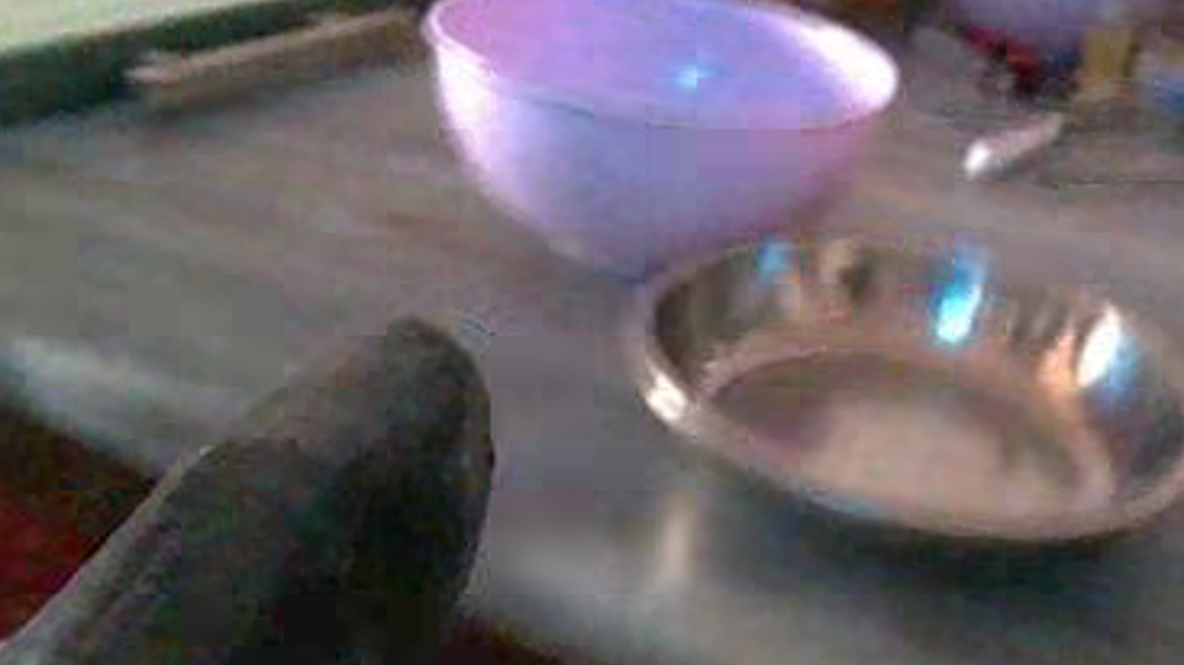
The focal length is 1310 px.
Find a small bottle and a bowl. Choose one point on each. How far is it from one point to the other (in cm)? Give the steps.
Small bottle: pixel (1111, 37), depth ≈ 63.9 cm
Bowl: pixel (653, 124), depth ≈ 32.9 cm
Gap in the image plane ≈ 21.0 cm
Depth gap = 63.9 - 32.9 = 31.0 cm
Total distance = √(gap in the image plane² + depth gap²) = √(21.0² + 31.0²) = 37.4 cm
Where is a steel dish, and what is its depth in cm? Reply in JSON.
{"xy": [917, 392], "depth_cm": 34.0}
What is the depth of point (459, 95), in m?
0.361
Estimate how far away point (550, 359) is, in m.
0.332
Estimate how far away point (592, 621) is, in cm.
26.0
